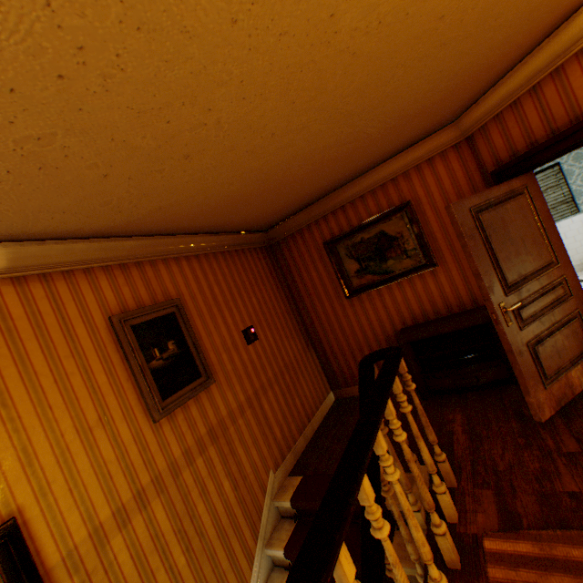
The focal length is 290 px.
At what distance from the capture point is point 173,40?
117 cm

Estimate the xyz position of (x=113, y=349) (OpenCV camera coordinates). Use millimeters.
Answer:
(-1519, 493, 2486)

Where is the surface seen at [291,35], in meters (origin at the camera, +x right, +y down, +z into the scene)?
(0.00, -1.21, 1.38)

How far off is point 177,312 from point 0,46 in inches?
93.8

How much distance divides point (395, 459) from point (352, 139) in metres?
2.88

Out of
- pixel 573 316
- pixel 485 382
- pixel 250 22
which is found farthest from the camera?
pixel 485 382

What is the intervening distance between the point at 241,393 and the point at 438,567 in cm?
228

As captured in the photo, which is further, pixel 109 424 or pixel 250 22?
pixel 109 424

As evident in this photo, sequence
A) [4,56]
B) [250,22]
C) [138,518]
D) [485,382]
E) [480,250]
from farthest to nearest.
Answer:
[485,382] > [480,250] > [138,518] > [250,22] > [4,56]

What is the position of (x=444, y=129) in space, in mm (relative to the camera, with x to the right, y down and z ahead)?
(1881, -1993, 3594)

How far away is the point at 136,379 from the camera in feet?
8.36

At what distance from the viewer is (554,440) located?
99.4 inches

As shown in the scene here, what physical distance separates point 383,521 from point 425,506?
826mm

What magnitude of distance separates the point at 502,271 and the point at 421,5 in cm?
230

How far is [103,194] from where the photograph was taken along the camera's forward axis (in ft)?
6.56

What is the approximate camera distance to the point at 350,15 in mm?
1412

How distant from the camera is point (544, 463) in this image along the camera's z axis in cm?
236

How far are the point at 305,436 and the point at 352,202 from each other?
11.5 feet

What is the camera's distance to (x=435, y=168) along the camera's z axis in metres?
3.82

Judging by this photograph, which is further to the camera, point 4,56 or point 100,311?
point 100,311

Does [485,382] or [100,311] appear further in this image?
[485,382]

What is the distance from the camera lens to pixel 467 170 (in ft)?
12.0

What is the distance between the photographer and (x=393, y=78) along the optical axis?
2102mm
